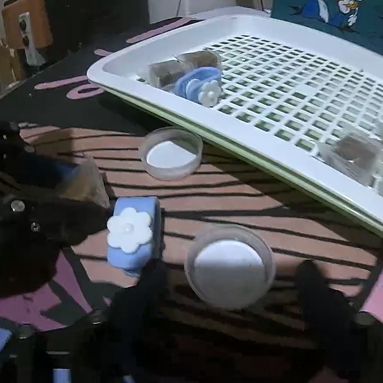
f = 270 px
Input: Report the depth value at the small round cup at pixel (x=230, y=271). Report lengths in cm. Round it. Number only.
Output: 13
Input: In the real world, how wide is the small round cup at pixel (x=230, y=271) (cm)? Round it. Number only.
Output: 4
